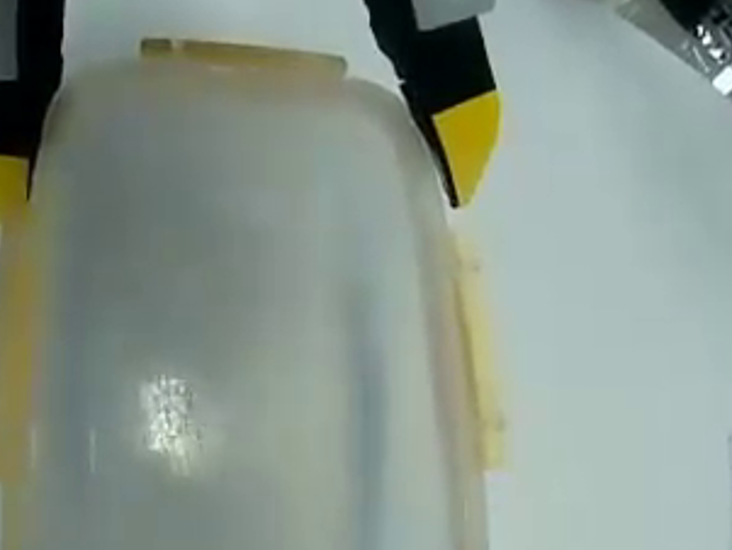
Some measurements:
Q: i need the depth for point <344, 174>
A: roughly 168 mm
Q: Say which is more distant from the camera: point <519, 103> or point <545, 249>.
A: point <519, 103>
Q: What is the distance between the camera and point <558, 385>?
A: roughly 227 mm
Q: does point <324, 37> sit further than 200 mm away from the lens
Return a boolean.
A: true
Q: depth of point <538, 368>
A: roughly 226 mm
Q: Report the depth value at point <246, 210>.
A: roughly 152 mm
